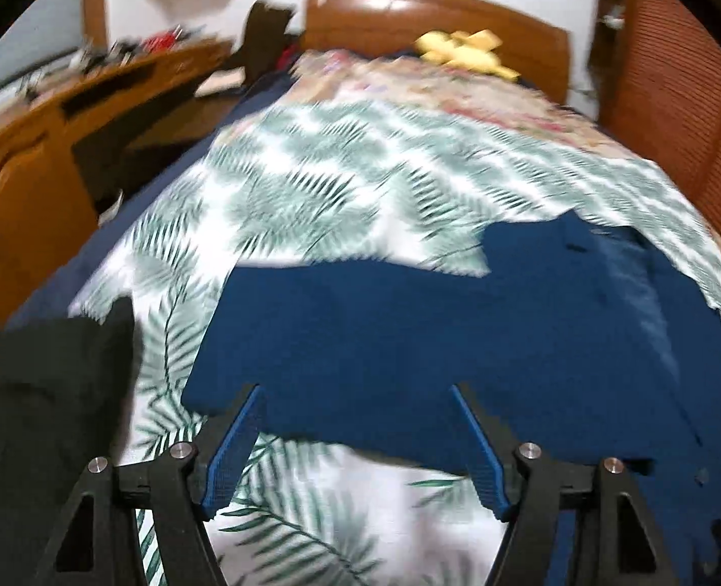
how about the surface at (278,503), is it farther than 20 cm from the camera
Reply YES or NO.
NO
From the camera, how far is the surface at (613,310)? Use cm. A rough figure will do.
About 23 cm
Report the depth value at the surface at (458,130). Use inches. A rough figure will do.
About 21 in
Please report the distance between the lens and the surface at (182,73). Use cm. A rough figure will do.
About 88 cm
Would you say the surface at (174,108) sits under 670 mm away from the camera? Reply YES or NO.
NO
